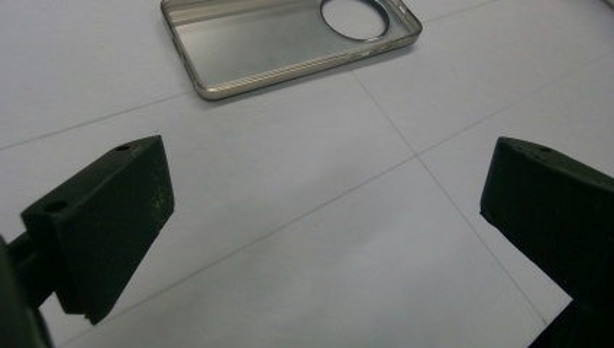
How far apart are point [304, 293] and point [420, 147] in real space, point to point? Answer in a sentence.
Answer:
The distance separating point [304, 293] and point [420, 147] is roughly 112 millimeters.
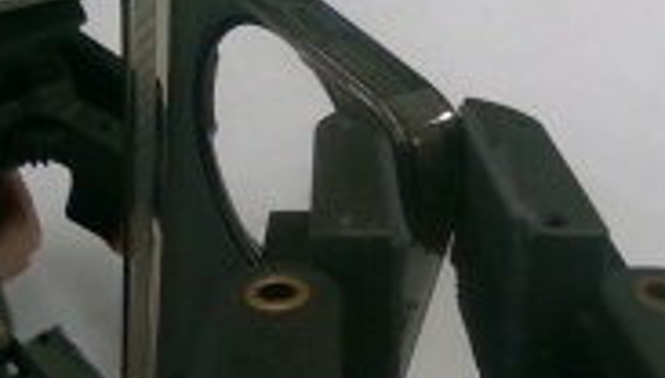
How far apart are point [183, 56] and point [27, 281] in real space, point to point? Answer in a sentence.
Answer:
The distance separating point [183, 56] and point [27, 281] is roughly 239 millimeters.
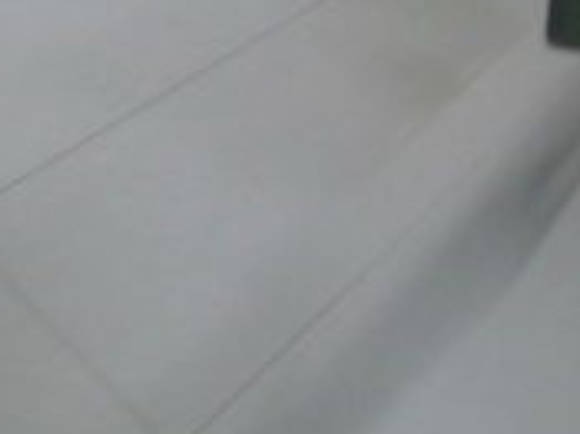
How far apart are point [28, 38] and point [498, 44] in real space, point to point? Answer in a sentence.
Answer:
The distance separating point [28, 38] and point [498, 44] is roughly 181 millimeters.
